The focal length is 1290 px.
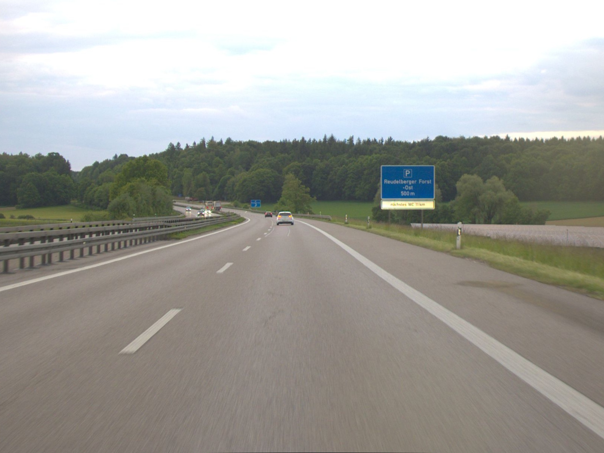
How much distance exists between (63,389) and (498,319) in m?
8.17

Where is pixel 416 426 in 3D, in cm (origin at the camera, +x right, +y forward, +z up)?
(81, 910, -140)

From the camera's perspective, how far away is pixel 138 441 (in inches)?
335

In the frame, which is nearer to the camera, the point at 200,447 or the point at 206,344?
the point at 200,447

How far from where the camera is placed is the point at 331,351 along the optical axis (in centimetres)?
1369

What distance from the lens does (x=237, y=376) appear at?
38.6 ft

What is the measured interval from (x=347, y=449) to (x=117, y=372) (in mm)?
4282

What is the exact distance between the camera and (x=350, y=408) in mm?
9829

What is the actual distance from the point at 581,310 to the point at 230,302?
18.5 feet

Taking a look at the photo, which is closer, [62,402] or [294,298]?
[62,402]

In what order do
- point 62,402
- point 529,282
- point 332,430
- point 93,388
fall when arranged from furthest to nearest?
point 529,282
point 93,388
point 62,402
point 332,430

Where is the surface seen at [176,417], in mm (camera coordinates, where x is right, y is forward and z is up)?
(-907, 9382, -1373)

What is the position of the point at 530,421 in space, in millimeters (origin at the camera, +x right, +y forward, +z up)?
(1638, 9265, -1389)

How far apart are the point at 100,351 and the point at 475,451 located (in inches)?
256

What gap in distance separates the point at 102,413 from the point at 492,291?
1455 cm

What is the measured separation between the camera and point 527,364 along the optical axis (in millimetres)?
12589

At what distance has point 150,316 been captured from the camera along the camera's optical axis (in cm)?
1835

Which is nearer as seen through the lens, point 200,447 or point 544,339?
point 200,447

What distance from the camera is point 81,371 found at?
12129 mm

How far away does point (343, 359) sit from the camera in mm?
13028

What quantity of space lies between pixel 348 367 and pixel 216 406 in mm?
2593

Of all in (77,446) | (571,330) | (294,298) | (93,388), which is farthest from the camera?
(294,298)

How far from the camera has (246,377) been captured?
38.0 feet
